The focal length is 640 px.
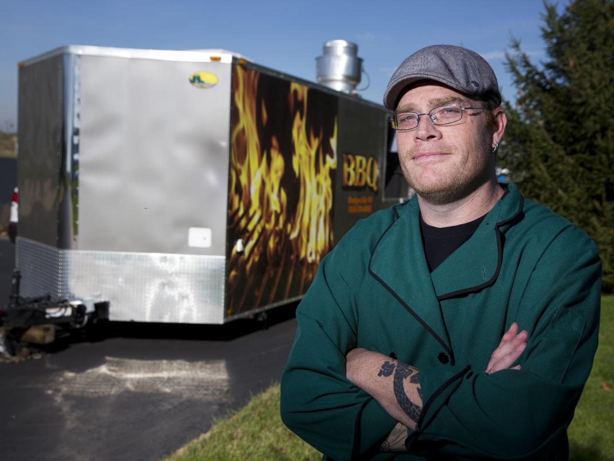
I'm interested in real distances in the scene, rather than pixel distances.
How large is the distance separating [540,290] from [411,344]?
392mm

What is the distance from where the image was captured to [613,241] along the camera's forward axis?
1031 centimetres

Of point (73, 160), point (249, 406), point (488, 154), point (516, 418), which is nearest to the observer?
point (516, 418)

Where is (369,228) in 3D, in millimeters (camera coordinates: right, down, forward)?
(211, -7, 2172)

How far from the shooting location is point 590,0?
35.4 feet

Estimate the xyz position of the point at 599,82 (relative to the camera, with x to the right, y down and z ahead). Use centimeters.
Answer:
(473, -238, 1032)

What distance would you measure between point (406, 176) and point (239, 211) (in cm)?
479

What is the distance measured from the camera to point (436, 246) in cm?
203

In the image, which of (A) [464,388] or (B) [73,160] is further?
(B) [73,160]

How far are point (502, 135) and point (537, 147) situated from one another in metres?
9.45

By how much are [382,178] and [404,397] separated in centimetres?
829

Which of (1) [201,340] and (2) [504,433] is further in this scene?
(1) [201,340]

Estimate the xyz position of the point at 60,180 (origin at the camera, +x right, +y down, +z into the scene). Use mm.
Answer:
(-2492, -510, 6511)

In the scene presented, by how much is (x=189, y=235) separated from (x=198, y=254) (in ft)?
0.73

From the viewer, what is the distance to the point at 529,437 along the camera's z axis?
62.7 inches

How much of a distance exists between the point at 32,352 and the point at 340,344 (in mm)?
5489

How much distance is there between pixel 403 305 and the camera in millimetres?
1875

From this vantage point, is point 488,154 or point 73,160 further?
point 73,160

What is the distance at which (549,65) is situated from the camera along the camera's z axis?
11451mm

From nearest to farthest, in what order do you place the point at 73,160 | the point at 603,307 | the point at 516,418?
the point at 516,418, the point at 73,160, the point at 603,307

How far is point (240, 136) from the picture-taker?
666 cm

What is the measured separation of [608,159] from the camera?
33.5 feet

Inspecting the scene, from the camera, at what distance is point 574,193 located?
10373 mm
